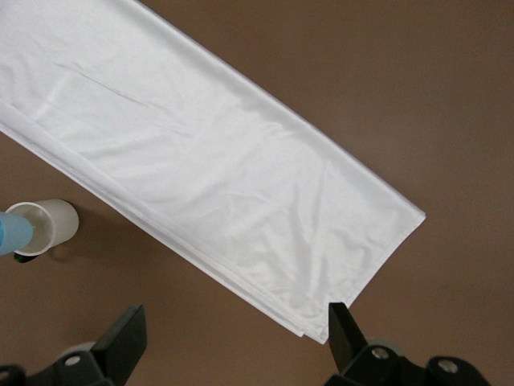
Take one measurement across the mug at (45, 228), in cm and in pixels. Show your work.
Actual size ≈ 8.5 cm
Endpoints: (40, 201), (49, 248)
Apparent size = √((49 - 40)² + (248 - 201)²) = 48 px
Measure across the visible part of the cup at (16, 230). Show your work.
Actual size ≈ 5.5 cm
Endpoints: (16, 215), (16, 249)
Apparent size = 249 - 215 = 34 px
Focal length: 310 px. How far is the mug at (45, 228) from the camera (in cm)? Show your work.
Distance = focal length × actual size / apparent size = 310 × 8.5 / 48 = 54.9 cm
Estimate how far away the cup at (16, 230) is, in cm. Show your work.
Distance = focal length × actual size / apparent size = 310 × 5.5 / 34 = 50.1 cm
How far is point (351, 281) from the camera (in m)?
0.64
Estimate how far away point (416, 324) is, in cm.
64.8
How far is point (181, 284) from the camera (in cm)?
63.4
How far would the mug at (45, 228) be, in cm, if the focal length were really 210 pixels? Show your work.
Distance = focal length × actual size / apparent size = 210 × 8.5 / 48 = 37.2 cm
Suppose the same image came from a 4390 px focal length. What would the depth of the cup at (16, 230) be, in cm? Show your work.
Distance = focal length × actual size / apparent size = 4390 × 5.5 / 34 = 710.1 cm
